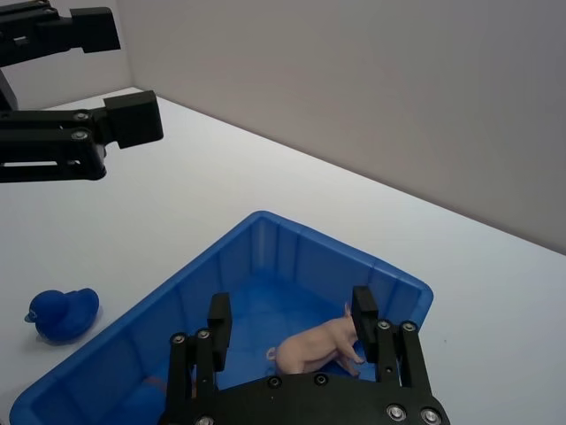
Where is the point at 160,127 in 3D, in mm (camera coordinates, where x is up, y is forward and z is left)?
(34, 138, 48)

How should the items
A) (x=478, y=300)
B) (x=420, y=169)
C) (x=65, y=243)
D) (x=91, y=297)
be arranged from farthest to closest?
(x=420, y=169) → (x=65, y=243) → (x=478, y=300) → (x=91, y=297)

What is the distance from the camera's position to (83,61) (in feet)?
2.285

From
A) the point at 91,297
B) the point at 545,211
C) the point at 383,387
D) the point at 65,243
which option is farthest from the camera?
the point at 545,211

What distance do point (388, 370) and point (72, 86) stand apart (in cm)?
80.2

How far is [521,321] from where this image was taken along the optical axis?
1.124ft

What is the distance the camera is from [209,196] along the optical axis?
489 mm

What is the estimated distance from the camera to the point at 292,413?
0.332 feet

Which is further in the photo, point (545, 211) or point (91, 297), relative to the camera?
point (545, 211)

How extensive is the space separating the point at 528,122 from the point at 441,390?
1.026ft

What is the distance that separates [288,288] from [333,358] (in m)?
0.086

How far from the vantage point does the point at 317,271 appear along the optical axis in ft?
1.095

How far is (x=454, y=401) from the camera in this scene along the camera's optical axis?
27.8 cm

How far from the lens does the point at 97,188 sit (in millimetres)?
486

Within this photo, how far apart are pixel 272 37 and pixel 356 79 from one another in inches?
6.07

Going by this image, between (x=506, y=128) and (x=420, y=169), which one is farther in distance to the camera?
(x=420, y=169)

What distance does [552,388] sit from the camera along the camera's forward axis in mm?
291

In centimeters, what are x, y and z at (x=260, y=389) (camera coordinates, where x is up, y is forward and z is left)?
(-5.5, 10.9, 0.7)

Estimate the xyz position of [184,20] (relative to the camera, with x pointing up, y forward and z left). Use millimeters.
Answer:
(349, 628, 176)

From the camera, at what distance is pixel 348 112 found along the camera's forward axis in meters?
0.525

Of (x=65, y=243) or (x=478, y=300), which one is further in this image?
(x=65, y=243)

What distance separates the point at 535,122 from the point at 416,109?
13.4 cm

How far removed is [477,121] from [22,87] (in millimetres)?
761
